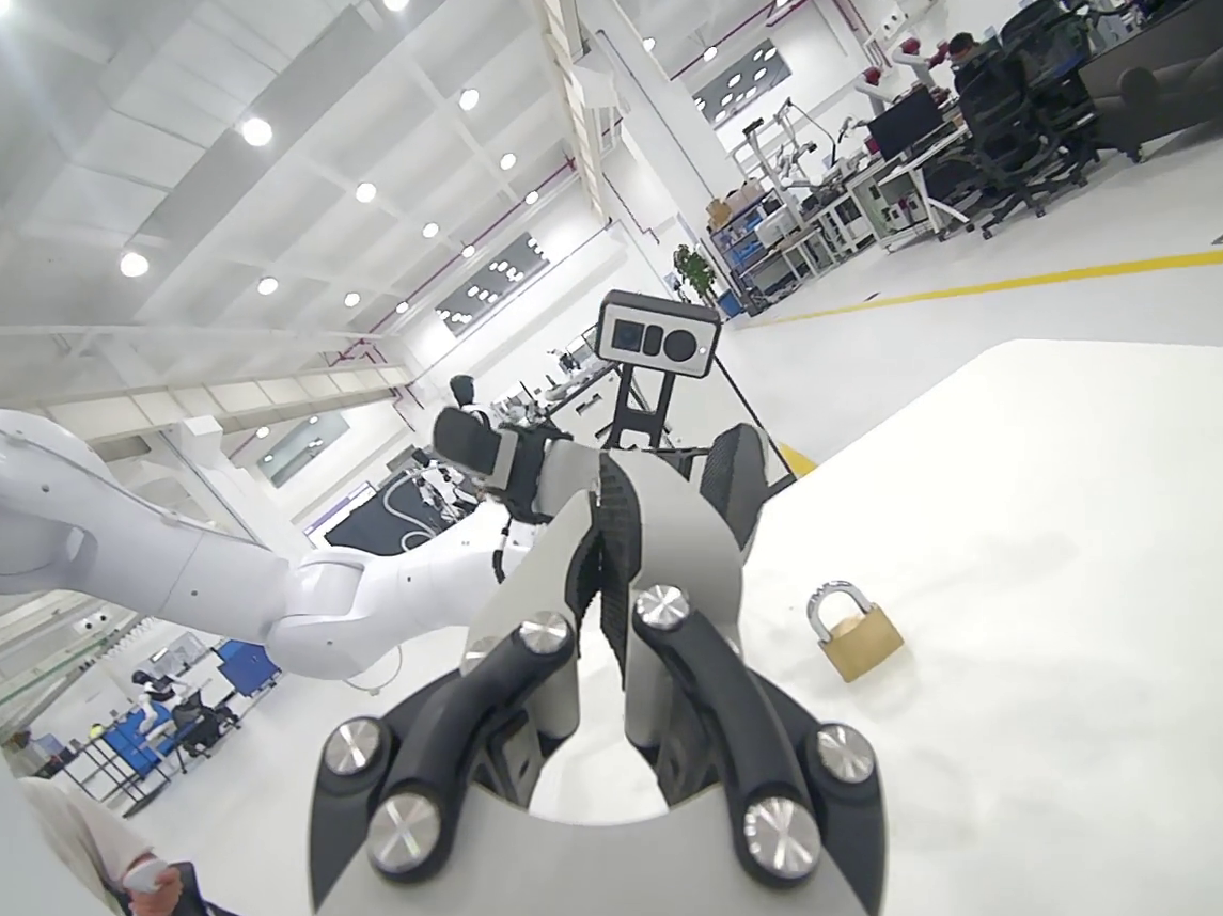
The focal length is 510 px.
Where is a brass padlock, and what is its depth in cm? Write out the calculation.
Position in the image: (864, 640)
Endpoints: (820, 646), (877, 606)
Size in pixels = sqrt((877 - 820)^2 + (646 - 606)^2) = 70 px
Actual size ≈ 4.2 cm
Distance from the camera = focal length * actual size / size in pixels = 510 * 4.2 / 70 = 30.6 cm
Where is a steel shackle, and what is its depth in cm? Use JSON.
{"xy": [841, 584], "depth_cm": 31.2}
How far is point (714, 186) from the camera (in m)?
4.48
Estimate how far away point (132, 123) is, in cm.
257.3
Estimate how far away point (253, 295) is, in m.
4.61
